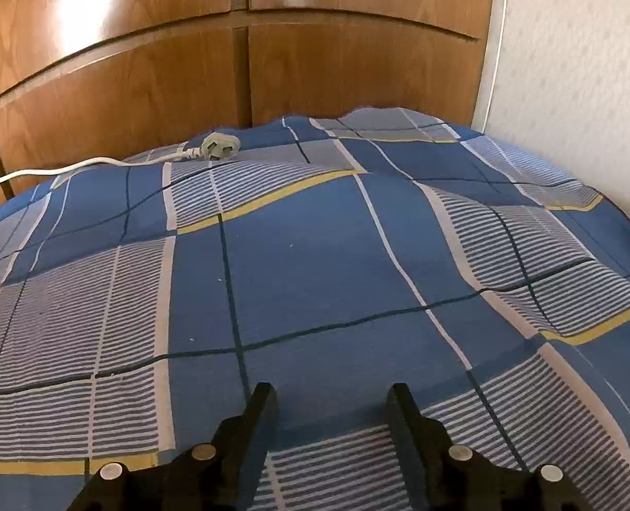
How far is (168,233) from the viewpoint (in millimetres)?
203

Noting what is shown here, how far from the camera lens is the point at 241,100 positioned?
37.4 centimetres

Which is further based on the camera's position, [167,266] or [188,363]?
[167,266]

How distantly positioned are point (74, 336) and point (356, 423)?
15.1 cm

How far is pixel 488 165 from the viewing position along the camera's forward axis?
316 mm

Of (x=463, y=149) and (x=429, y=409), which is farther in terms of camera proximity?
(x=463, y=149)

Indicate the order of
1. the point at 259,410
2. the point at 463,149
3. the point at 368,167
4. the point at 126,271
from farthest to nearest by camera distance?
1. the point at 463,149
2. the point at 368,167
3. the point at 126,271
4. the point at 259,410

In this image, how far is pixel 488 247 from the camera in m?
0.171

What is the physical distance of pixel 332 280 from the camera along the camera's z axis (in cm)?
16.6

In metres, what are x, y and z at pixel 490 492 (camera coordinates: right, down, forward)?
(0.039, 0.051, 0.048)

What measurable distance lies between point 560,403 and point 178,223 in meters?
0.244

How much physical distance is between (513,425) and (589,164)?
0.388 metres

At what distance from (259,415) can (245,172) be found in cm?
17.1

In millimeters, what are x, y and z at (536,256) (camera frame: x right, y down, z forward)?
(133, -5, 160)

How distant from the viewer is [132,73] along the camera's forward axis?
0.977ft

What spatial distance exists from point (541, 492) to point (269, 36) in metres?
0.449

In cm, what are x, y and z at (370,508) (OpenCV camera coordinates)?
(1.7, 8.1, 7.8)

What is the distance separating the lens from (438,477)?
0.058 m

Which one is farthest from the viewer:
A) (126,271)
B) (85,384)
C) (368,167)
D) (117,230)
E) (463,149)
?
(463,149)

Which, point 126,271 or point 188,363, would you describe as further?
point 126,271

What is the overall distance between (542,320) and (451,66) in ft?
1.447

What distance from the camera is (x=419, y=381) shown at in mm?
118

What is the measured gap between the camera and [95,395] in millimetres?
108
